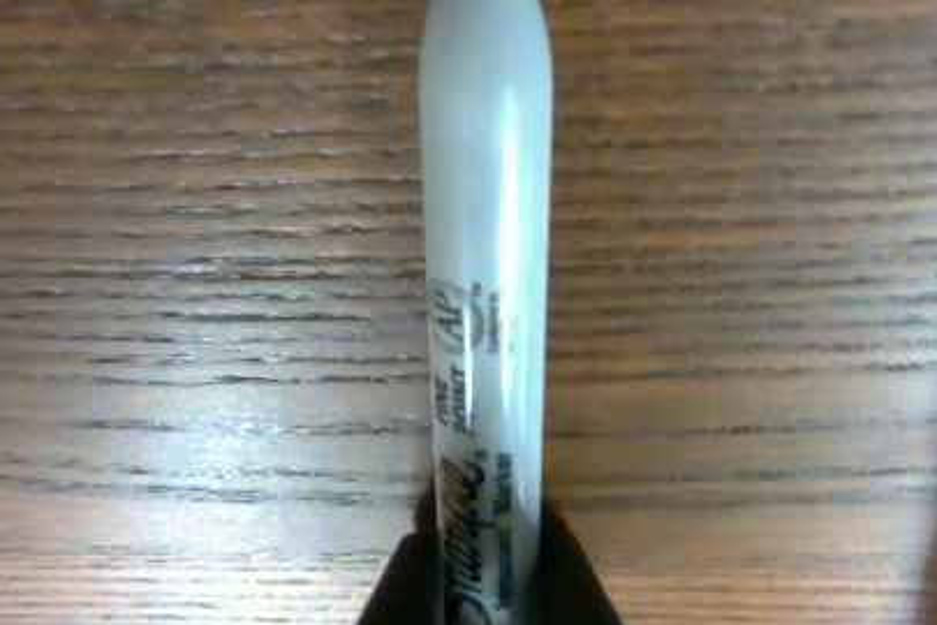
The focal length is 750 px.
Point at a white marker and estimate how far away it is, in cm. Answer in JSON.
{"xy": [487, 52], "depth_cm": 5.8}
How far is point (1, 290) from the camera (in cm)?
8.2
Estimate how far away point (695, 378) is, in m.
0.081
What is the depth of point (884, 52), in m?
0.062
